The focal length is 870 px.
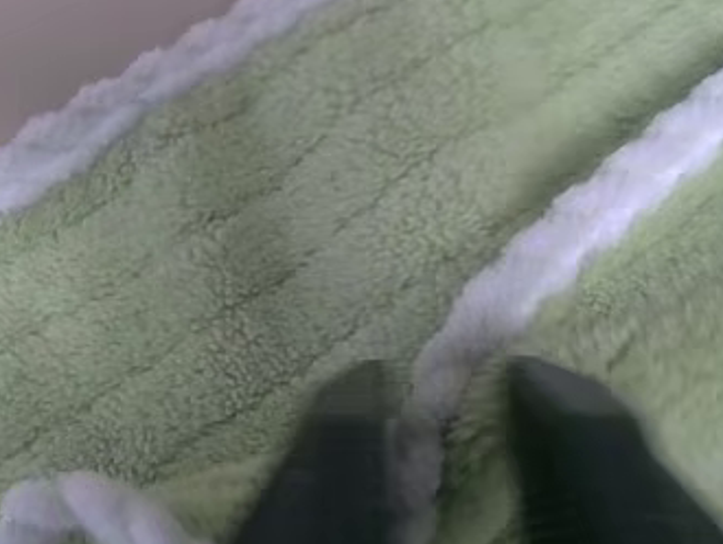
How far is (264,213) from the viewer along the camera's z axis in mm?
124

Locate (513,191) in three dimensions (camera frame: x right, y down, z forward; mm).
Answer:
(21, -11, 122)

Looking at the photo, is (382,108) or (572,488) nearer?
(572,488)

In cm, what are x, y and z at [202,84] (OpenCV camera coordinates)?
(-2.4, -2.8, 13.2)

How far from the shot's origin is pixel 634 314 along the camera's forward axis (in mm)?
109

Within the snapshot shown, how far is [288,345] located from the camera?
11.5cm

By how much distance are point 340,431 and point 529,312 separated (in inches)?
1.55

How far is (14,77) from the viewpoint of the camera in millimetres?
136

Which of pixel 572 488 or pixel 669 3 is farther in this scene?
pixel 669 3

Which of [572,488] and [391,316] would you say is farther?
[391,316]

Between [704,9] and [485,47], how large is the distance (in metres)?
0.036

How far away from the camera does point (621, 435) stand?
77 mm

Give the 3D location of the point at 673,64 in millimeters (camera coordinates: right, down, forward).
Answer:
(47, -31, 131)

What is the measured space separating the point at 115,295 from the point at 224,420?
0.081 feet

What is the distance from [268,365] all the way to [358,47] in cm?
5.2

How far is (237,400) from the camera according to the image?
112mm

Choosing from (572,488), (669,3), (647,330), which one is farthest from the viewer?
(669,3)

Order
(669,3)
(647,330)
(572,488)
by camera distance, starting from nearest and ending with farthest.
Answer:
(572,488)
(647,330)
(669,3)

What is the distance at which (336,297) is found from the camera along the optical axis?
0.385ft

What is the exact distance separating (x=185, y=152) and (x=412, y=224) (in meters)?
0.035

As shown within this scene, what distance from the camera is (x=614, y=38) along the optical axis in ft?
0.441

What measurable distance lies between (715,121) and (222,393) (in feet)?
0.252

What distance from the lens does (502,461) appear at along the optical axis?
9.9cm
